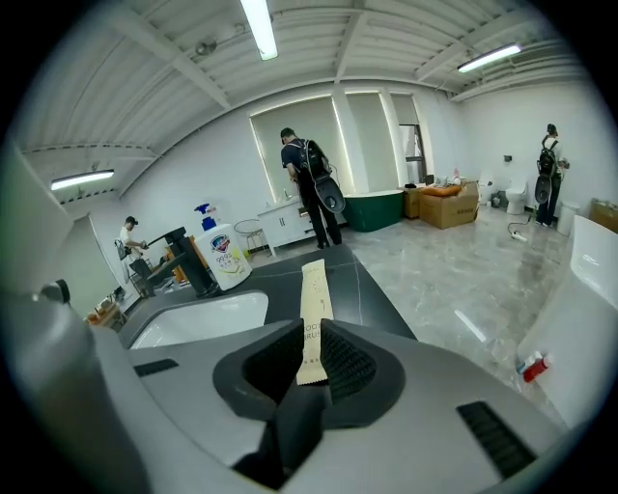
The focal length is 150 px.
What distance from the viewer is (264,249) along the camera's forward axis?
2.985 meters

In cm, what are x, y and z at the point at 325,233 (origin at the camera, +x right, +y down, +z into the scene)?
(20.5, -20.9, 201.0)

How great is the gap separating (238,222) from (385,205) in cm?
272.1

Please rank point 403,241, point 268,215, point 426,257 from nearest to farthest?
point 426,257 < point 403,241 < point 268,215

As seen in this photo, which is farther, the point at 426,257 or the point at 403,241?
the point at 403,241

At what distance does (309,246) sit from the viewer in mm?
2416

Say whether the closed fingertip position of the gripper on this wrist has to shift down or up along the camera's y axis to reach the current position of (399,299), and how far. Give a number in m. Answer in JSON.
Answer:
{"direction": "down", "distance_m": 0.357}

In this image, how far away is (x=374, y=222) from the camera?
226.8 cm

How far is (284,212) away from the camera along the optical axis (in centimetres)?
227.4

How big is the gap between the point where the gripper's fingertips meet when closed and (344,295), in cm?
14.0

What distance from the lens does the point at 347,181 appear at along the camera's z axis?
2728 millimetres

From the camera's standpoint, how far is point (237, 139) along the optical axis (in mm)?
2166

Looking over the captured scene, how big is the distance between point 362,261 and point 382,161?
2282 mm

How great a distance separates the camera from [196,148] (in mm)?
2082

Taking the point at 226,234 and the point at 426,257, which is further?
the point at 426,257

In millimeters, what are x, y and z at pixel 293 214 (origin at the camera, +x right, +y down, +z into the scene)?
(-289, -550, 2292)

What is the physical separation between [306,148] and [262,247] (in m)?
2.138

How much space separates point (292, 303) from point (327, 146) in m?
3.017

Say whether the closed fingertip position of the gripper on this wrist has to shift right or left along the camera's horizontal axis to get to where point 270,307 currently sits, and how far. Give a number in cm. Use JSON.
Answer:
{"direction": "left", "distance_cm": 6.5}

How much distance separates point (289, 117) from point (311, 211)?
2.041 m

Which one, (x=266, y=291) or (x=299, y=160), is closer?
(x=266, y=291)

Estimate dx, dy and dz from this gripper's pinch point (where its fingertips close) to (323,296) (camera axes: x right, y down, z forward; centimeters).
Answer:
(2.8, 2.6, 12.9)

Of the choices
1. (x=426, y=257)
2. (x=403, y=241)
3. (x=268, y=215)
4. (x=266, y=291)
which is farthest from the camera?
(x=268, y=215)

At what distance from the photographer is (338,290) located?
0.244 m

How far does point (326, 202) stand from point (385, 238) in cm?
104.2

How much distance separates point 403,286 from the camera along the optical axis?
1.152 meters

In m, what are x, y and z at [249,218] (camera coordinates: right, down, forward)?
(-1.214, -0.602, 2.727)
